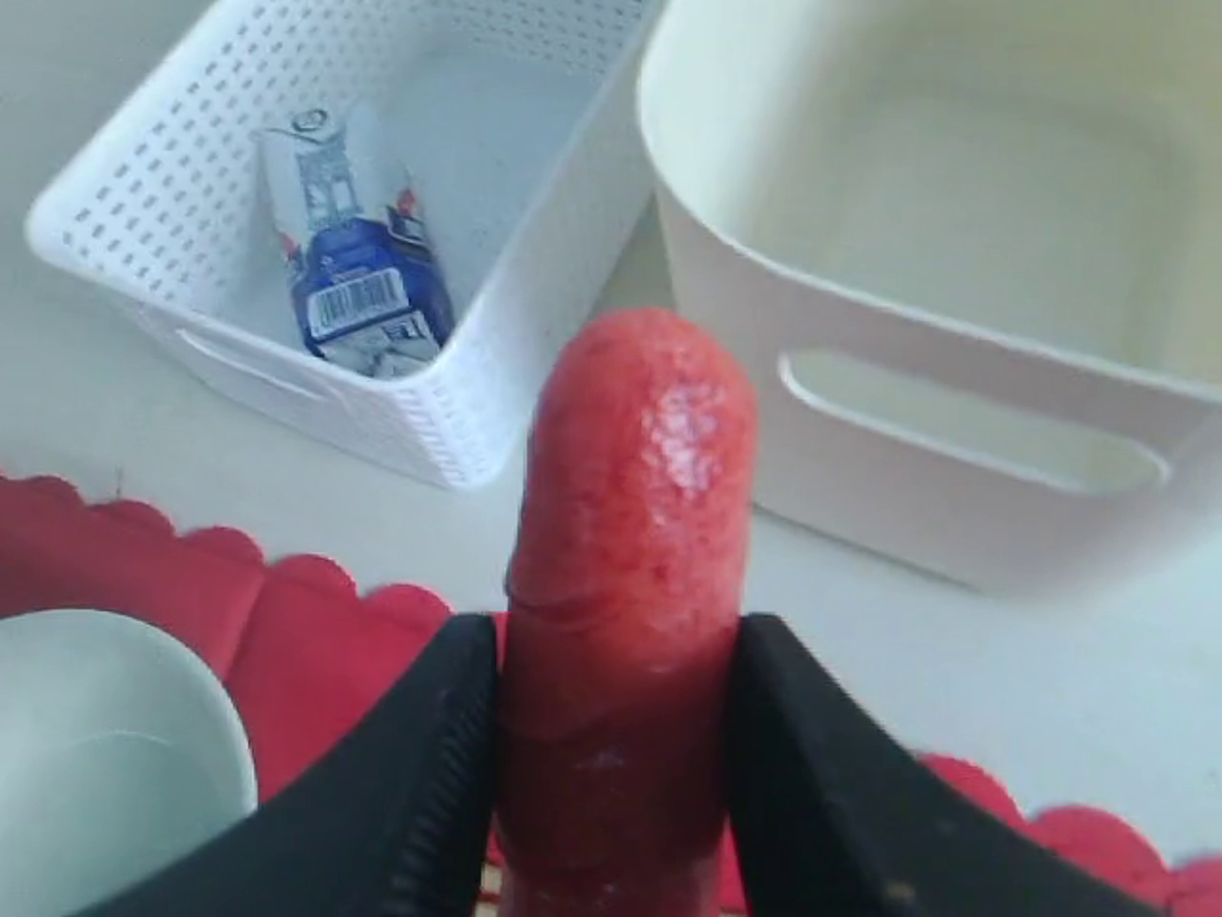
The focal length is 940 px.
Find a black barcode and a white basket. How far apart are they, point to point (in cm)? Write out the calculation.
Black barcode: pixel (361, 300), depth ~ 30.9 cm
White basket: pixel (413, 428), depth ~ 27.2 cm
Difference across the image ~ 4.8 cm
Depth difference = 30.9 - 27.2 = 3.7 cm
Straight-line distance = sqrt(difference across the image**2 + depth difference**2) = sqrt(4.8**2 + 3.7**2) = 6.1 cm
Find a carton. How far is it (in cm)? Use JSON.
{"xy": [342, 211], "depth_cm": 32.5}
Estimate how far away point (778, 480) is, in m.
0.278
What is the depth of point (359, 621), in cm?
30.6
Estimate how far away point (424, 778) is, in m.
0.074
